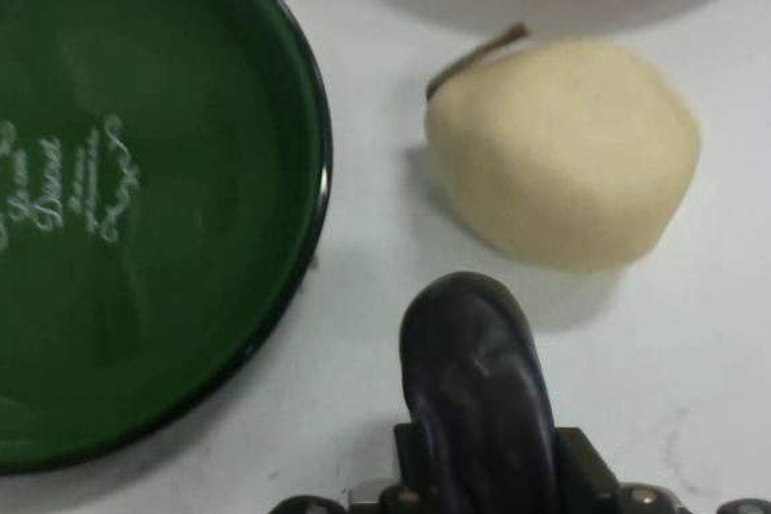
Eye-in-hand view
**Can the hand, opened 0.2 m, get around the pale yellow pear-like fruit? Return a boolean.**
true

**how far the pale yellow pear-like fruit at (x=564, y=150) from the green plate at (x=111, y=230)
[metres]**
0.165 m

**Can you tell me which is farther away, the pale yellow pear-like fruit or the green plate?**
the green plate

